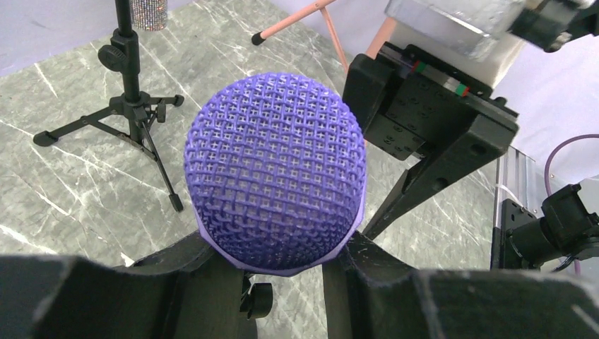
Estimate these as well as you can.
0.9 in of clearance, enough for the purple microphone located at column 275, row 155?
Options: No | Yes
No

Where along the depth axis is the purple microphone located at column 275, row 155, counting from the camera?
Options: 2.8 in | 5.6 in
2.8 in

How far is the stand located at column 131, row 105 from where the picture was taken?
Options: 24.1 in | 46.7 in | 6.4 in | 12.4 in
12.4 in

